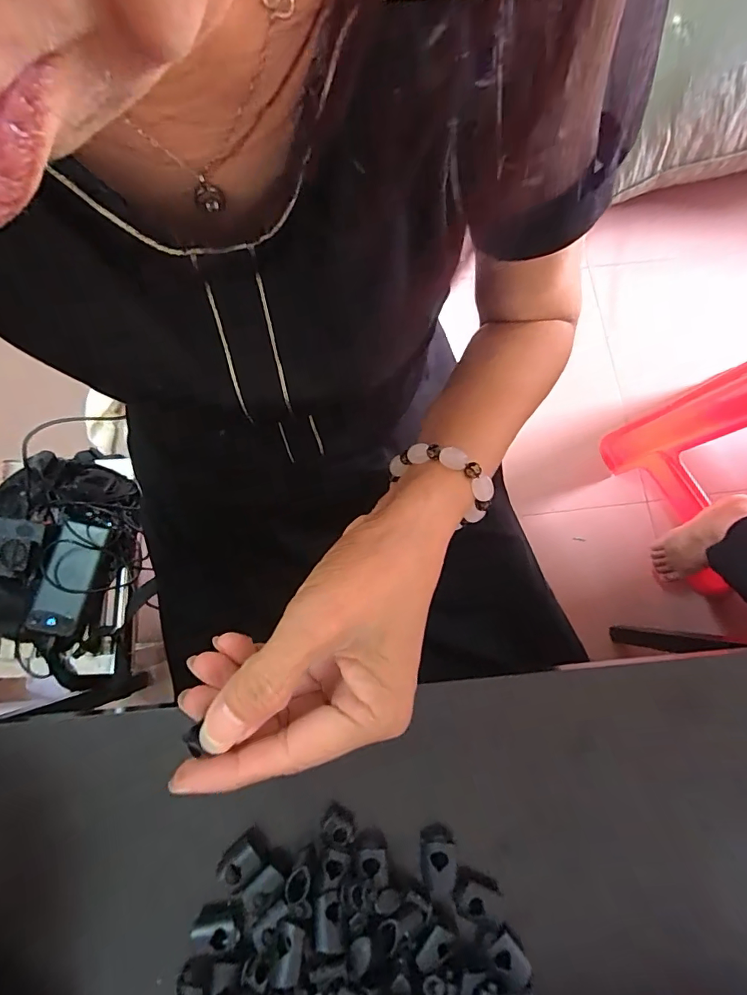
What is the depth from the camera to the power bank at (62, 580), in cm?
64.0
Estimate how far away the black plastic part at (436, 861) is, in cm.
21.6
